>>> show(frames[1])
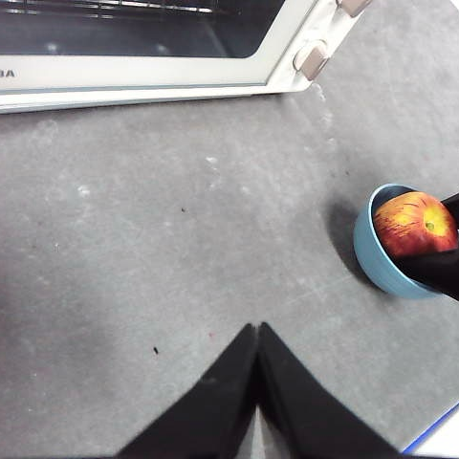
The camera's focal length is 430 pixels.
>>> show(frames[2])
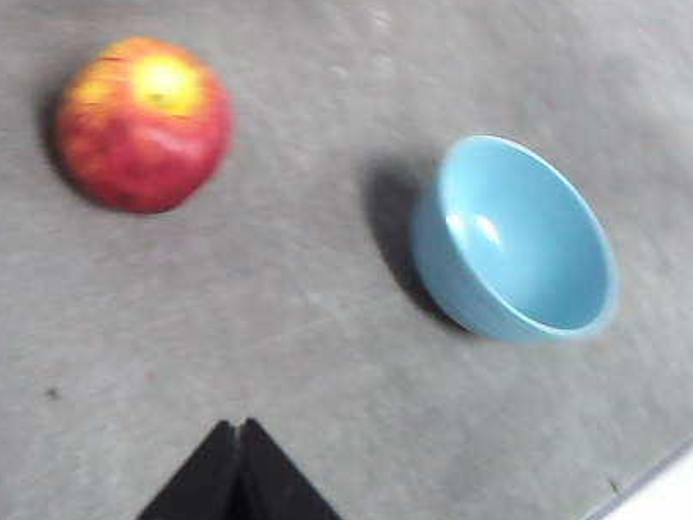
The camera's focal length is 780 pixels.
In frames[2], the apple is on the left.
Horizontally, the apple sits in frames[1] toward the right.
